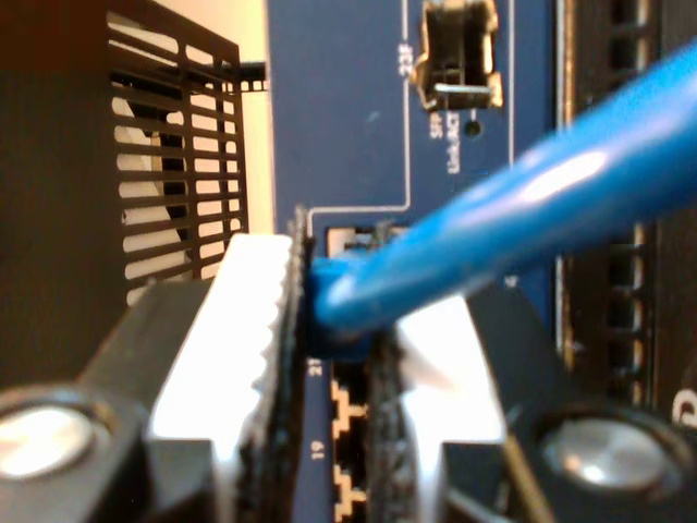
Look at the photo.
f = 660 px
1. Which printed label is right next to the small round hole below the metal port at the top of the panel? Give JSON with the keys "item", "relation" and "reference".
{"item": "SFP Link/ACT label", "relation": "next to", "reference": "small round hole"}
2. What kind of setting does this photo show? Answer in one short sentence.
It shows a close-up of a panel with network ports, with dark slotted parts on either side.
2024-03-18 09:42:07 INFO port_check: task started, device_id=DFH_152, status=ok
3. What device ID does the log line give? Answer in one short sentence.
The device ID is DFH_152.
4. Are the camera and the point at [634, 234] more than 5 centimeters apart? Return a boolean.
True
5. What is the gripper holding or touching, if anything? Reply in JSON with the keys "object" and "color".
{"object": "cable", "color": "blue"}
